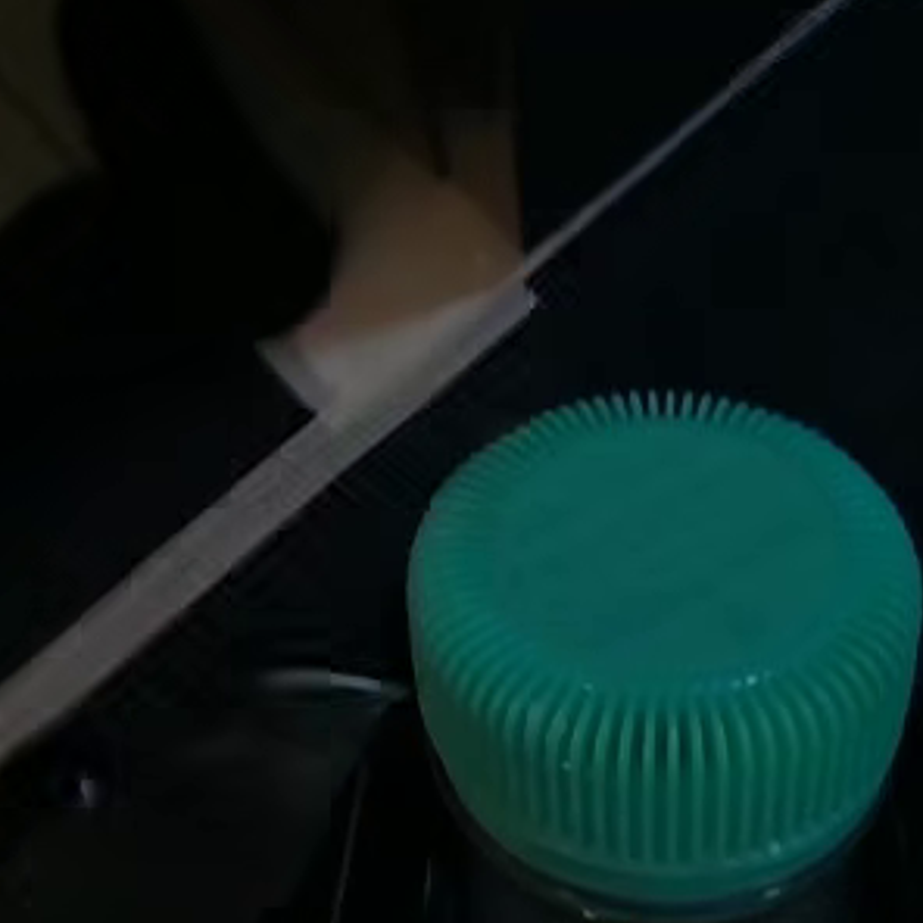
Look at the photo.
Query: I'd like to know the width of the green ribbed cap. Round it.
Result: 1 in
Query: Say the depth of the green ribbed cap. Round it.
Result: 3 in
